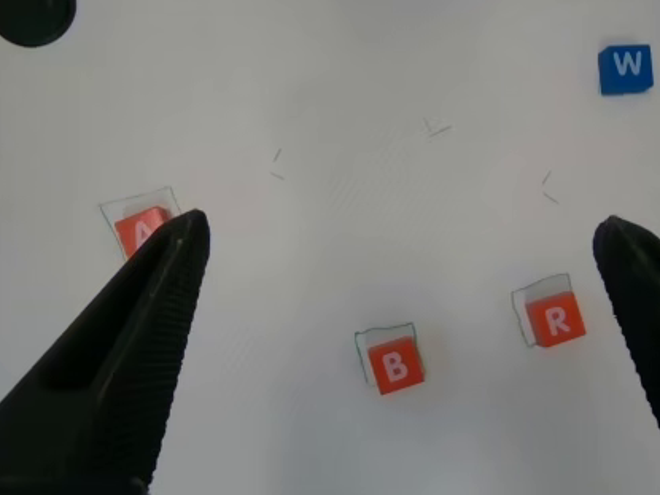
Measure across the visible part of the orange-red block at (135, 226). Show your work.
Physical span ~ 3.1 cm
Edge pixels: (121, 241), (157, 206)
Span in the image = sqrt((157 - 121)**2 + (241 - 206)**2) = 50 px
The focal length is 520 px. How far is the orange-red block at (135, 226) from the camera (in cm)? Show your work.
Depth = focal length * physical span / span in the image = 520 * 3.1 / 50 = 32.2 cm
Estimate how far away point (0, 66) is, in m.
0.340
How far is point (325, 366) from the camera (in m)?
0.339
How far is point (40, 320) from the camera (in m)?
0.333
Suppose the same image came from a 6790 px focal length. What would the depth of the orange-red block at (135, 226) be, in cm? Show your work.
Depth = focal length * physical span / span in the image = 6790 * 3.1 / 50 = 421.0 cm
